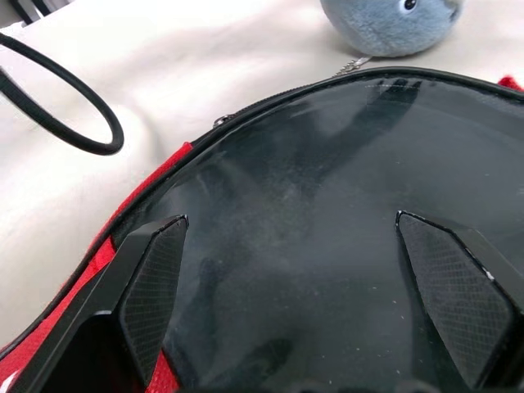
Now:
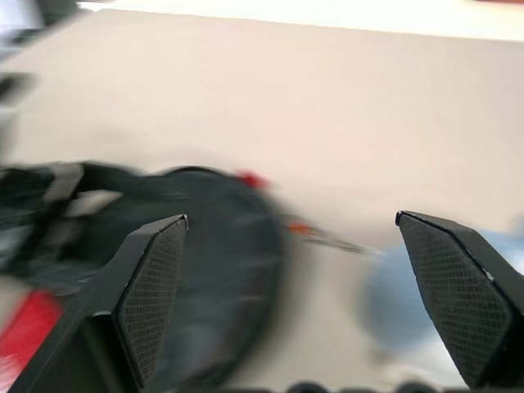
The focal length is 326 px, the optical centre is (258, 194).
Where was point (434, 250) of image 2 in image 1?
on the gripper
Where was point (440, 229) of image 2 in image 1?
on the gripper
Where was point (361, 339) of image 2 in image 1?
out of view
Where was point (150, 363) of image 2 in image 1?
on the gripper
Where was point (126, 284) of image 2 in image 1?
on the gripper
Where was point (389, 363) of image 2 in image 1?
out of view
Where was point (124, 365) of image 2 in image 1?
on the gripper
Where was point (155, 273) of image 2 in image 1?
on the gripper
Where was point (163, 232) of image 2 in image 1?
on the gripper
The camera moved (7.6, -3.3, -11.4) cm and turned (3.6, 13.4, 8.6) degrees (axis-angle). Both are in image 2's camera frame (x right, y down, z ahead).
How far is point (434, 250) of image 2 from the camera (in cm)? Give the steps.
In image 1: it moves with the camera, so can't triangulate
Depth ≈ 8.6 cm
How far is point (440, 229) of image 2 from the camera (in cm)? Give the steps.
In image 1: it moves with the camera, so can't triangulate
Depth ≈ 8.3 cm
